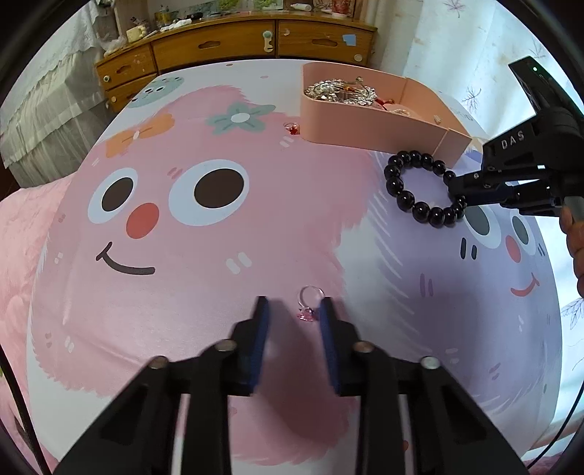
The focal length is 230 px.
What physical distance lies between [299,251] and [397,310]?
0.075m

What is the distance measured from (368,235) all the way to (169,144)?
21.1 centimetres

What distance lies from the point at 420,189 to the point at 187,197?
201mm

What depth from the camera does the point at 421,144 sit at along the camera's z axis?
0.176 metres

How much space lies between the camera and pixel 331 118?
0.166 metres

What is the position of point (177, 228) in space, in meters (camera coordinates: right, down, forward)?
(-0.083, -0.014, 0.150)

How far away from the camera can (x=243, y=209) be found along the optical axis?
15.8cm

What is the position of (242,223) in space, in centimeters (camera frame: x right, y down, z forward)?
(-3.4, -1.7, 15.3)

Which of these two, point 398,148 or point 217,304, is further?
point 398,148

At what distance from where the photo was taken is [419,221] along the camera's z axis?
0.159 meters

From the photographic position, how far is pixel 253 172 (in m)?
0.174

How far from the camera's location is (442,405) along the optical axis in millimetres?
43

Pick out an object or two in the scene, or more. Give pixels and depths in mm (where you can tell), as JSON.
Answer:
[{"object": "bracelet", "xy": [420, 190]}, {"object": "small red ring", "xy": [292, 128]}, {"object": "pink stone", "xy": [309, 303], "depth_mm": 131}]

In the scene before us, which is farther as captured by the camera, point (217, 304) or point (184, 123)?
point (184, 123)

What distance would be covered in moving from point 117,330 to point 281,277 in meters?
0.124

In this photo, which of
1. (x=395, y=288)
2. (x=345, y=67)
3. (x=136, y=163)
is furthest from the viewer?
(x=345, y=67)

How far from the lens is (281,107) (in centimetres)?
22.2

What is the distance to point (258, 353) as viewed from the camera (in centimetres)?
7.9
